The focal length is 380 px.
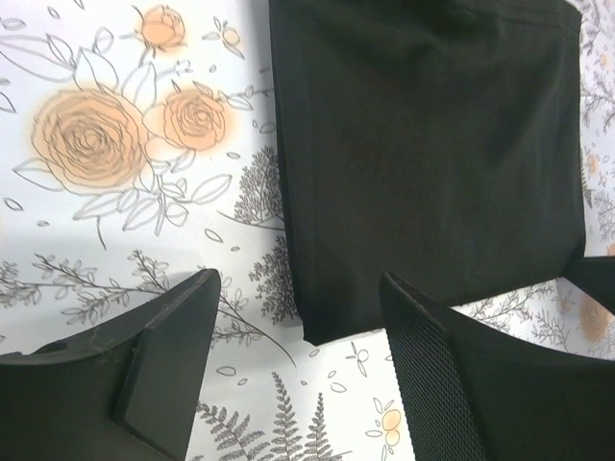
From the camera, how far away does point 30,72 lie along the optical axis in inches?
5.34

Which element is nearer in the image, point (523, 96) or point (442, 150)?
point (442, 150)

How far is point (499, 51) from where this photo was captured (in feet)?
0.771

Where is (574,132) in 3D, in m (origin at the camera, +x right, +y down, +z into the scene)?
(0.194, -0.072, 0.263)

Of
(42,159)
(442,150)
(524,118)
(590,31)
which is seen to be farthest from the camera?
(590,31)

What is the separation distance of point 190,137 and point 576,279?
0.895 ft

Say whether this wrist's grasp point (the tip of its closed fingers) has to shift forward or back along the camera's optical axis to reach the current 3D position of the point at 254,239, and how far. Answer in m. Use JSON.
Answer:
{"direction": "forward", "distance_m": 0.022}

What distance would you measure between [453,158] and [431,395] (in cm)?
16.6

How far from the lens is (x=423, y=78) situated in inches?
8.03

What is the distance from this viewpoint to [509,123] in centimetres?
24.1

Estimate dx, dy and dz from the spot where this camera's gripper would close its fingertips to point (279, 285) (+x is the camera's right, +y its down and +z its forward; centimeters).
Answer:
(-0.8, 0.6, 2.7)

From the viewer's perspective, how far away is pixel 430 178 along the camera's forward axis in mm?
211

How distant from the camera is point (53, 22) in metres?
0.139

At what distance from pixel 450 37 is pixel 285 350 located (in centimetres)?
19.2

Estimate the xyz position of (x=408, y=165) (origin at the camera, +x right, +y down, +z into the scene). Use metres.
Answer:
(0.059, -0.037, 0.202)

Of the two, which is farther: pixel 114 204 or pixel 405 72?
pixel 405 72

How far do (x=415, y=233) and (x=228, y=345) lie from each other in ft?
0.371

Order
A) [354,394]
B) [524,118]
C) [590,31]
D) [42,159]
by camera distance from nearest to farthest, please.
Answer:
[42,159] → [354,394] → [524,118] → [590,31]

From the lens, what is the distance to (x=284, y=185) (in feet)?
0.572

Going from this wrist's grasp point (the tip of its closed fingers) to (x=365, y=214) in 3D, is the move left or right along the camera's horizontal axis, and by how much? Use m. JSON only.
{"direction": "right", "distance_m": 0.035}

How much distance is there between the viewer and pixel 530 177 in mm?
250

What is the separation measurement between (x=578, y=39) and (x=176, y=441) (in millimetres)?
343

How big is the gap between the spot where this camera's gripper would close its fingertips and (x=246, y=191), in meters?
0.049

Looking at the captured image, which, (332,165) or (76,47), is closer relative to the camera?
(76,47)

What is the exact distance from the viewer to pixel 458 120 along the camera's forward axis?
22.2cm

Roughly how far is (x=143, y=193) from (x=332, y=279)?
92 mm

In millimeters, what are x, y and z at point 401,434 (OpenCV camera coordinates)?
(56, 110, 205)
